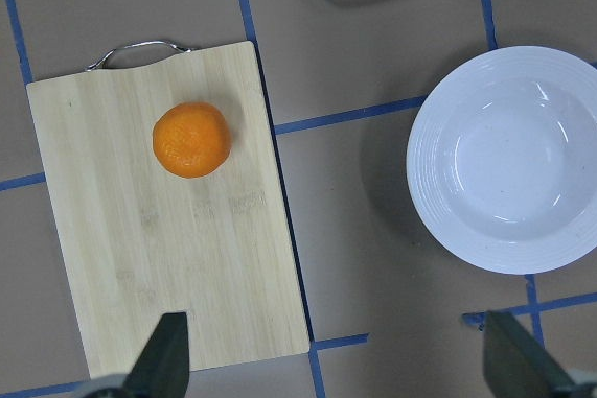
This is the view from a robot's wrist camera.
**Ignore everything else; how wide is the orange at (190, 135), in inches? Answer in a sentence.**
The span of the orange at (190, 135) from edge to edge is 2.7 inches.

